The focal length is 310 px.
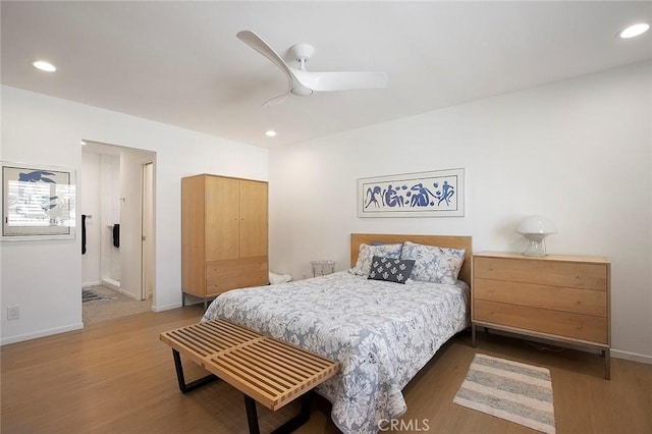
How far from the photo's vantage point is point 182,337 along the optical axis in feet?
6.91

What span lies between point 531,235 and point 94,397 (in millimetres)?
3685

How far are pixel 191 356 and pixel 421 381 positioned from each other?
1.64 m

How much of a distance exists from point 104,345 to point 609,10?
475cm

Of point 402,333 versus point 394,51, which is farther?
point 394,51

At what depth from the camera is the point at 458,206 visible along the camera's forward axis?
11.2ft

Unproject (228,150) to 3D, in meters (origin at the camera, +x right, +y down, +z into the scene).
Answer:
(-1.55, -1.06, 4.87)

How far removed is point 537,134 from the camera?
299 centimetres

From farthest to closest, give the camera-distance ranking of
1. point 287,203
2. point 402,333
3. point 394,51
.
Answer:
point 287,203, point 394,51, point 402,333

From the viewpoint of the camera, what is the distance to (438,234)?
140 inches

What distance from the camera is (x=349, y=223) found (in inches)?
172

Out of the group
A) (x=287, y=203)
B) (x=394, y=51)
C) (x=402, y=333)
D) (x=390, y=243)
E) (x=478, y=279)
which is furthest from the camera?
(x=287, y=203)

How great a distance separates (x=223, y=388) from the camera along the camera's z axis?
2.22 m

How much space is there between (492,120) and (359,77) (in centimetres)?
183

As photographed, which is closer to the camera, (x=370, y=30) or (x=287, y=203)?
(x=370, y=30)

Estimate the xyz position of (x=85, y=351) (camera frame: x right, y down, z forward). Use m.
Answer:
(-2.20, 1.23, 2.80)

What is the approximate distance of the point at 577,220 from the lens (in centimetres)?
279

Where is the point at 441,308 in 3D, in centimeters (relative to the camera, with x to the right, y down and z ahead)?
(96, 76, 254)

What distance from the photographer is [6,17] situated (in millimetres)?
1966

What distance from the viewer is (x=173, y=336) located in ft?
6.97

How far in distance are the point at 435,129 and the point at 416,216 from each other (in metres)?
1.05

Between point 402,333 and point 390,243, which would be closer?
point 402,333

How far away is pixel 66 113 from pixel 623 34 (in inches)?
197
